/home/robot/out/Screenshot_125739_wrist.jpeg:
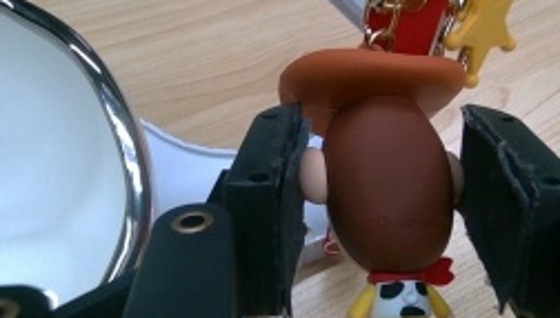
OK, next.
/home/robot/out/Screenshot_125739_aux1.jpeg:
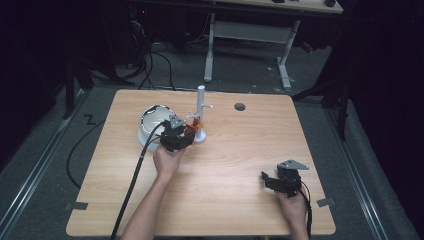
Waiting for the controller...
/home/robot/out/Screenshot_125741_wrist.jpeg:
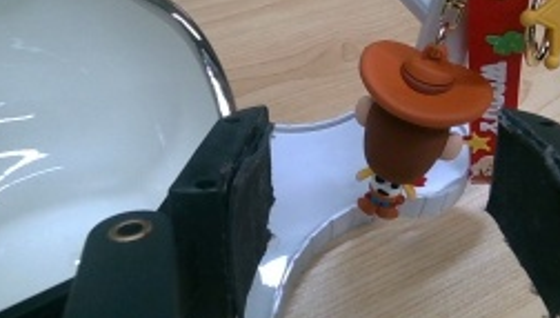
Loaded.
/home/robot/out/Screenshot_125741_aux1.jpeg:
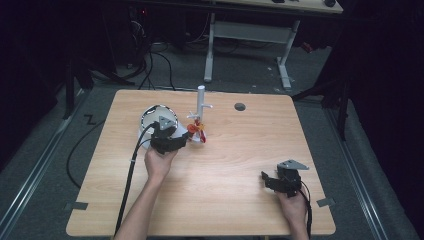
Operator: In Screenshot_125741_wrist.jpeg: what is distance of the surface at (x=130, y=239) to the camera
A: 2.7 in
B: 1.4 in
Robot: A
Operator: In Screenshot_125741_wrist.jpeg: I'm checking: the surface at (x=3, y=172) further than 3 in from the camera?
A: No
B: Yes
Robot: B
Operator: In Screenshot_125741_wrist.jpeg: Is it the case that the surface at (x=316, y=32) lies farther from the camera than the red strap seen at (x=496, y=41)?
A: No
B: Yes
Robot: B
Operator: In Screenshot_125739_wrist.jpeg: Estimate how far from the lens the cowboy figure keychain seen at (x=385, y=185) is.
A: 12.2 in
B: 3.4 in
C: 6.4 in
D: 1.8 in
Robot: B
